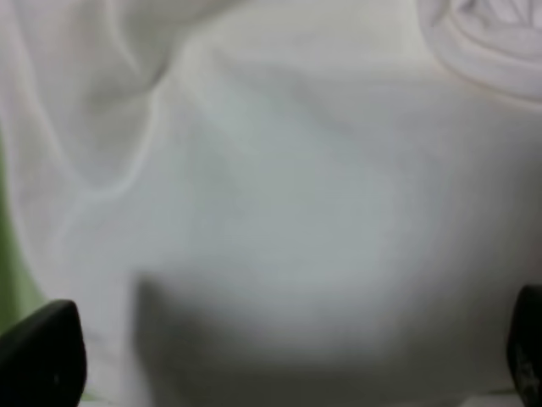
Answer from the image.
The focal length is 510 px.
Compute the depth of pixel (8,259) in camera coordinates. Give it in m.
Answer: ~0.210 m
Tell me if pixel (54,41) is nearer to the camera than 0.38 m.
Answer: Yes
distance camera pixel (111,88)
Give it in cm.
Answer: ~19.9 cm
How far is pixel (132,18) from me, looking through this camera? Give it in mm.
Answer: ~195 mm
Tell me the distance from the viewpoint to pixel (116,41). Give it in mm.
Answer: ~197 mm
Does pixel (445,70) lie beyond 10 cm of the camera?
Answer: Yes
